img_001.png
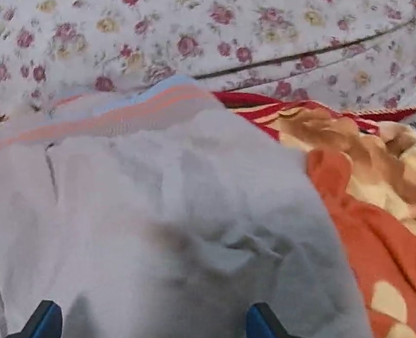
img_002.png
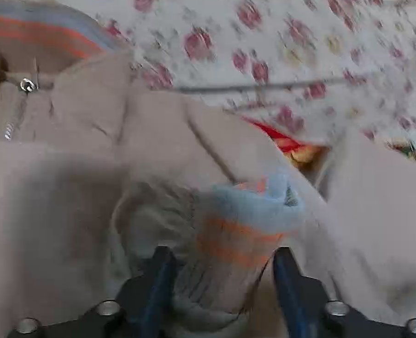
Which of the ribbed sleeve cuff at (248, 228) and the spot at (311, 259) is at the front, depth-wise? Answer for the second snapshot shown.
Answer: Pretty sure it's the ribbed sleeve cuff at (248, 228).
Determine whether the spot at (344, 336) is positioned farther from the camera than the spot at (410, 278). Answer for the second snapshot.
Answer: No
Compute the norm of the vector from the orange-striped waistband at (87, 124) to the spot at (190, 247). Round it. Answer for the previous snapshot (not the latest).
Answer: They're about 16 centimeters apart.
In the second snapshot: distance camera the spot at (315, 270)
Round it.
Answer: The depth is 15 centimeters.
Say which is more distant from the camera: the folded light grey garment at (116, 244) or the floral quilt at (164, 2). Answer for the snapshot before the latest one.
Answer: The floral quilt sits farther back.
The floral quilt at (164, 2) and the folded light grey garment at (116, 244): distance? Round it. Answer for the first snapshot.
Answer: It comes to 32 centimeters.
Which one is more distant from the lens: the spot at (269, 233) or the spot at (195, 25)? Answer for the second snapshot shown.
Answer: Looks like the spot at (195, 25).
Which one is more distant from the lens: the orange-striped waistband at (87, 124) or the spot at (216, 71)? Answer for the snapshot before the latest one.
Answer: It's the spot at (216, 71).
